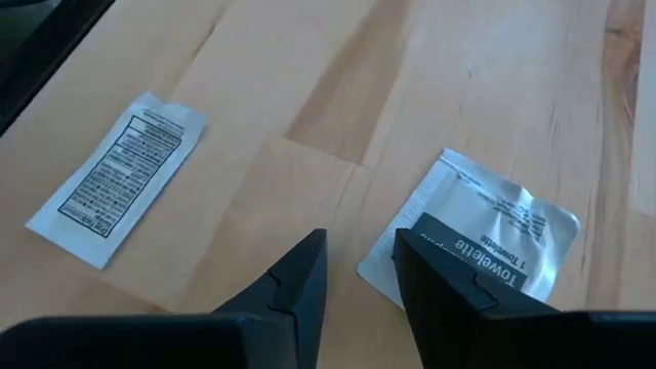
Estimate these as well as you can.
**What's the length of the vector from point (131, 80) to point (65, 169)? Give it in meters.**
Straight line: 0.034 meters.

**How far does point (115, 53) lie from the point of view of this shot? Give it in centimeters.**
Roughly 10.8 centimeters from the viewpoint.

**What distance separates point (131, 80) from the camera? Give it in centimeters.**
It's about 10.6 centimeters away.

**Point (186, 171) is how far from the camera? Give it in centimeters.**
About 9.6 centimeters.

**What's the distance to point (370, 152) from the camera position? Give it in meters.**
Around 0.095 meters.

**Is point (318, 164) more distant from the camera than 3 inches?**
Yes

